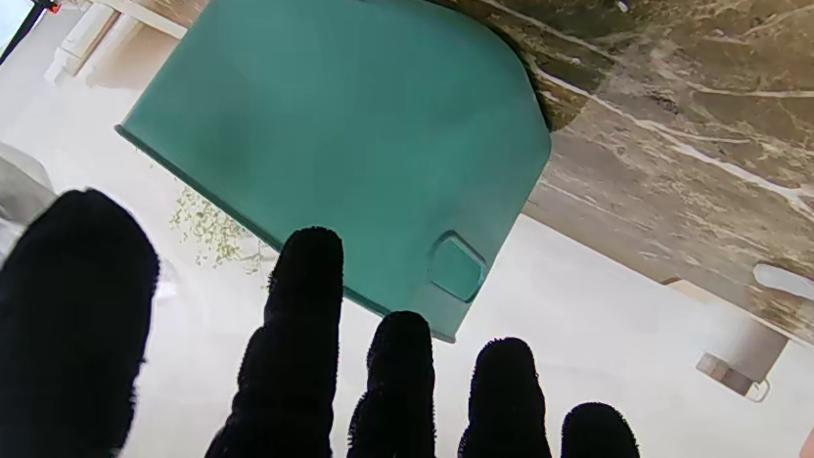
Quick check: width of the container? Tell me briefly.
Best guess: 143 mm.
distance from camera to the container? Tell me briefly.
Approximately 256 mm.
